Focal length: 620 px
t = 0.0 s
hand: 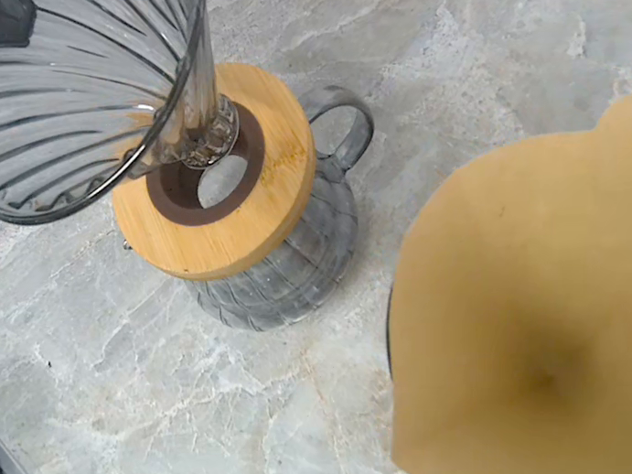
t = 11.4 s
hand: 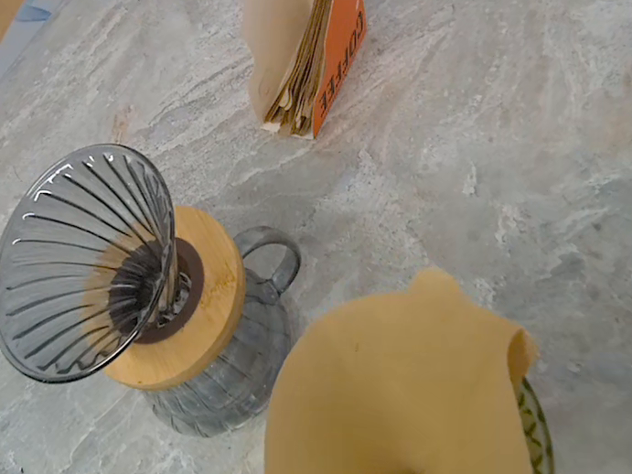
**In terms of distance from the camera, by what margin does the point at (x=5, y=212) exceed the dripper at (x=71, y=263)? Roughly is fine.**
23 centimeters

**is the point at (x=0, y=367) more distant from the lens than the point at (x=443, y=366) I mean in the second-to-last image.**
Yes

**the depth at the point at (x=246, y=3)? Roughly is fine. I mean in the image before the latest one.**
45 centimeters

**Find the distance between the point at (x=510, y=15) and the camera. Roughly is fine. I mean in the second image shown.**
48 centimeters

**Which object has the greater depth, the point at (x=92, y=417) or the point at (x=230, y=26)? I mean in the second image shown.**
The point at (x=230, y=26)

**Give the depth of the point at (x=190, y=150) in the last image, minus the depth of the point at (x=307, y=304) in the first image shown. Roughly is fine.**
18 centimeters

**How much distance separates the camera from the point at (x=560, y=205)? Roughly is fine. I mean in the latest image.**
41 centimeters

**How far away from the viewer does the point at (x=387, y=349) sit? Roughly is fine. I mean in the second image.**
24 centimeters

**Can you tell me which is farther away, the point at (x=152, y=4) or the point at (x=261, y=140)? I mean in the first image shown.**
The point at (x=261, y=140)

